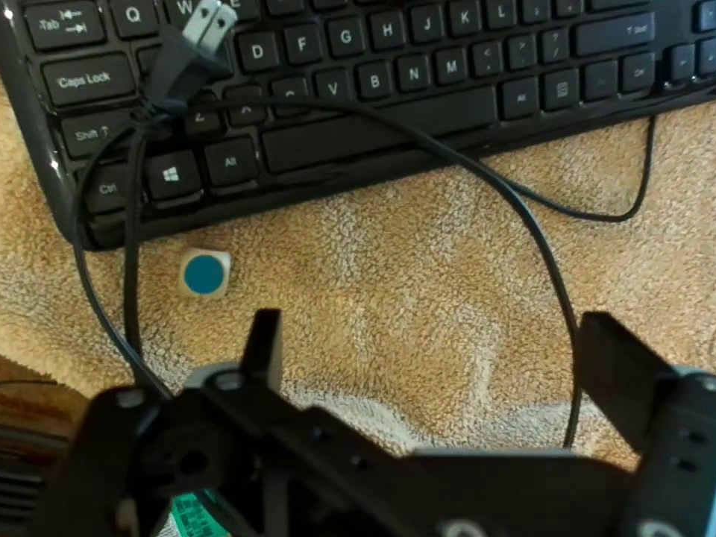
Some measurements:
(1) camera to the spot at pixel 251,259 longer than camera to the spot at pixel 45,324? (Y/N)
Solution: Y
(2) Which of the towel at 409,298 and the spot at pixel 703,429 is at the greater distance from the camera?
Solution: the towel at 409,298
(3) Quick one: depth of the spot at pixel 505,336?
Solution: around 29.7 cm
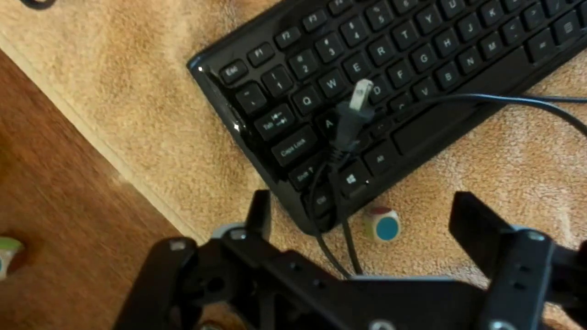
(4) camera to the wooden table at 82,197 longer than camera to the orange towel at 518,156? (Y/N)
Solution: N
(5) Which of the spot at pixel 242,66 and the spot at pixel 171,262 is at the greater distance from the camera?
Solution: the spot at pixel 242,66
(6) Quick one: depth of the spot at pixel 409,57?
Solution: around 21.5 cm
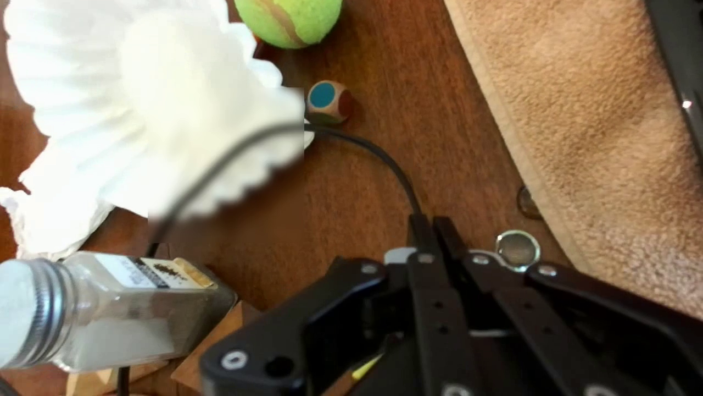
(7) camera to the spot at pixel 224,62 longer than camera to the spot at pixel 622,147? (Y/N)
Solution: Y
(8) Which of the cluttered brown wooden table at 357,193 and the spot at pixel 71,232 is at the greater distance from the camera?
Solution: the spot at pixel 71,232
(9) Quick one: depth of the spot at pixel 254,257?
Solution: around 24.8 cm
